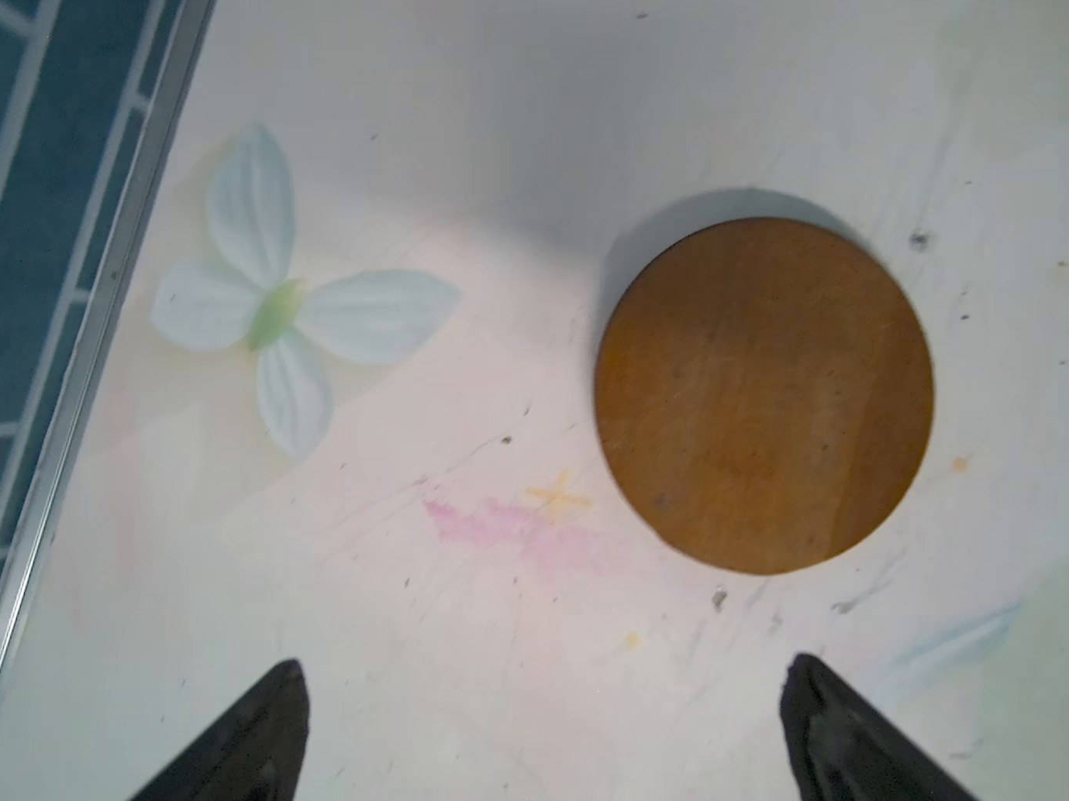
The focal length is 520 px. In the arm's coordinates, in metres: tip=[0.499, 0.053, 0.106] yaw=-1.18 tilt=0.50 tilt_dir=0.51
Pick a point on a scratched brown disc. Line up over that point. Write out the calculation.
Scratched brown disc: at (766, 372)
Spot straight below the gripper: (554, 531)
Offset right in the image: about 0.073 m
Offset up in the image: about 0.054 m
Image right, in the arm's axes = (cos(yaw), sin(yaw)) = (cos(-1.18), sin(-1.18)) = (0.381, -0.925)
Image up, in the arm's axes = (-sin(yaw), cos(yaw)) = (0.925, 0.381)
Move = offset right * image right + offset up * image up = 0.073 * (0.381, -0.925) + 0.054 * (0.925, 0.381) = (0.078, -0.047) m
New position = tip + move = (0.499, 0.053) + (0.078, -0.047) = (0.577, 0.006) m
Distance to move = sqrt(0.078^2 + (-0.047)^2) = 0.091 m
Lined up before moving (within 0.02 m)? 0.091 >= 0.02, so no
